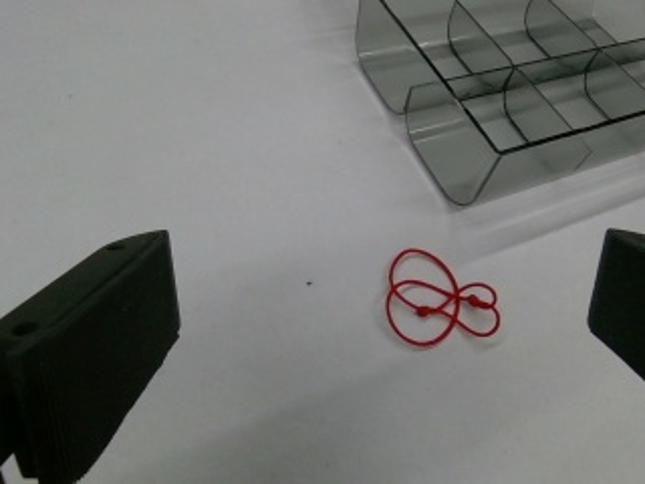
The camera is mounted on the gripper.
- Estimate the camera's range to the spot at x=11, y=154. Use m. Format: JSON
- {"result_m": 0.20}
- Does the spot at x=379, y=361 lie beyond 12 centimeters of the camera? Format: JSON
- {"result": true}
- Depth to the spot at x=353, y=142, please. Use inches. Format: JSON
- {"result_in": 9}
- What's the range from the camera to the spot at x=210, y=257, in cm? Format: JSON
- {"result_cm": 18}
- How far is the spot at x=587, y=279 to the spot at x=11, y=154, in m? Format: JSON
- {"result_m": 0.26}
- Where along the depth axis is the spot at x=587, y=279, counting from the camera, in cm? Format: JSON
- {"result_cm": 18}
